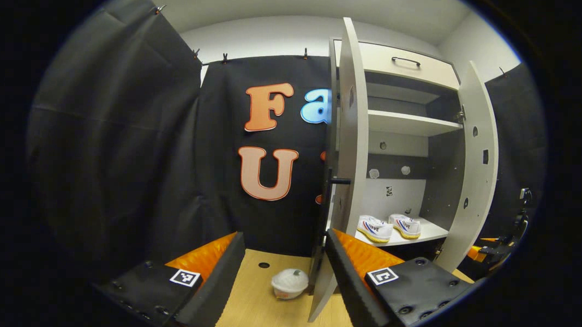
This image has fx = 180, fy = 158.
**Give an estimate of the distance between the shoes located at (389, 227) and the point at (246, 223). Report lengths in cm.**
75.0

**Can you tell how far the shoes located at (389, 227) is from the camera in cm?**
45.5

**Give me the range from the camera to the point at (200, 110). Report lengths in cm.**
87.1

**how far away is the point at (259, 59) from the camera in this shot
Report lengths in cm.**
91.9

**Does the point at (252, 248) or the point at (370, 96) sit farther from the camera?**
point at (252, 248)

**Which is closer to the camera if you compare the point at (169, 181) and the point at (223, 50)?**
point at (169, 181)

**How far is the point at (246, 223) from me, looking through this camera in cm?**
92.4

